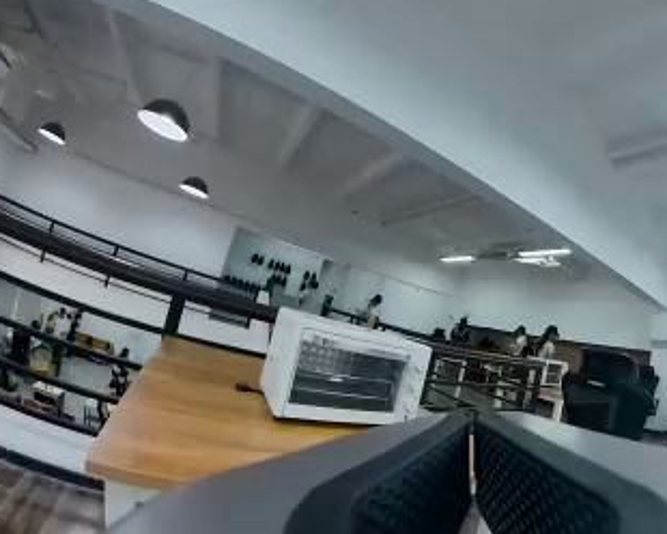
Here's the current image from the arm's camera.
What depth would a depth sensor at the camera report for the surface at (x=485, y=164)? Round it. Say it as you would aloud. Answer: Two hundred four centimetres
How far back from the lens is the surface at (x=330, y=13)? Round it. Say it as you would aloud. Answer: One hundred seventy-two centimetres
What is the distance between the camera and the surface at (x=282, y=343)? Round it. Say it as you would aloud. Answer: Ninety-one centimetres
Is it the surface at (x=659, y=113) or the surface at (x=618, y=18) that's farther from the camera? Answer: The surface at (x=659, y=113)
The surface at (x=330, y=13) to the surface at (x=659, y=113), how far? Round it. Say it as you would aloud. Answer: Three hundred fifteen centimetres
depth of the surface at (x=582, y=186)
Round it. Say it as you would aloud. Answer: Two hundred fifty-three centimetres
